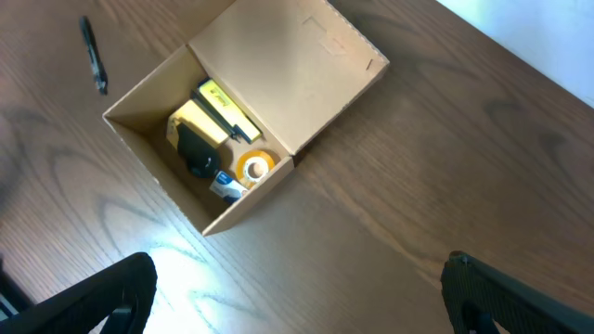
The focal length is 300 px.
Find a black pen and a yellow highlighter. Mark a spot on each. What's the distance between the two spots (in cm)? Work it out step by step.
Black pen: pixel (99, 74), depth ~ 46.4 cm
Yellow highlighter: pixel (211, 91), depth ~ 42.0 cm
Offset across the image ~ 19.0 cm
Depth offset = 46.4 - 42.0 = 4.4 cm
Total distance = sqrt(offset across the image**2 + depth offset**2) = sqrt(19.0**2 + 4.4**2) = 19.5 cm
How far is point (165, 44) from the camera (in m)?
0.47
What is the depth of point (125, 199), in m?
0.44
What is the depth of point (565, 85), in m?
0.44
